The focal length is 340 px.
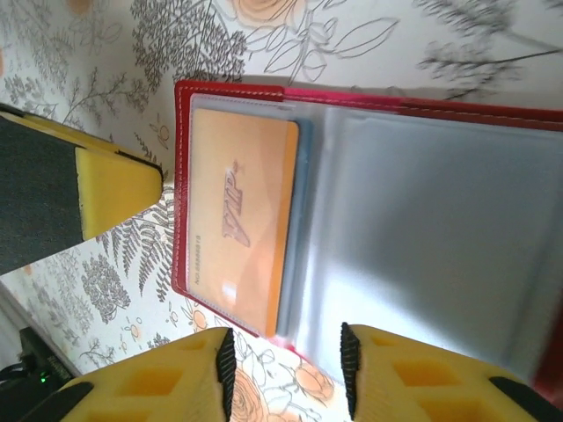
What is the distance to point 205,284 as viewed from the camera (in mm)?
162

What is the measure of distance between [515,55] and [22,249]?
0.163 m

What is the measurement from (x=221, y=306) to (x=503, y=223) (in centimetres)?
11.9

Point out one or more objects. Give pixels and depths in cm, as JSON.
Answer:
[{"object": "orange card", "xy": [242, 220], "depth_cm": 13.8}]

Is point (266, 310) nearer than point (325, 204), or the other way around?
point (325, 204)

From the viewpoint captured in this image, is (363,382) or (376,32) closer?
(363,382)

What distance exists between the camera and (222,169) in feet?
0.459

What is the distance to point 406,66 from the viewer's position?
0.322 feet

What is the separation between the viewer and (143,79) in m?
0.177

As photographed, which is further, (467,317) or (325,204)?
(325,204)

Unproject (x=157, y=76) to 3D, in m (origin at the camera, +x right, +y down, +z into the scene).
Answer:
(-0.063, -0.067, 0.169)

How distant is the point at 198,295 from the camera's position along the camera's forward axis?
0.555ft

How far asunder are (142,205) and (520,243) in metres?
0.136

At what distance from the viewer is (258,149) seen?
126 mm

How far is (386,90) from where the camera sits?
0.103 metres

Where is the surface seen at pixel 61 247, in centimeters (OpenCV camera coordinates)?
(-8.3, 1.4, 12.6)

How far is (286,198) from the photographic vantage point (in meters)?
0.122

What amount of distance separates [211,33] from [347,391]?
0.462 ft
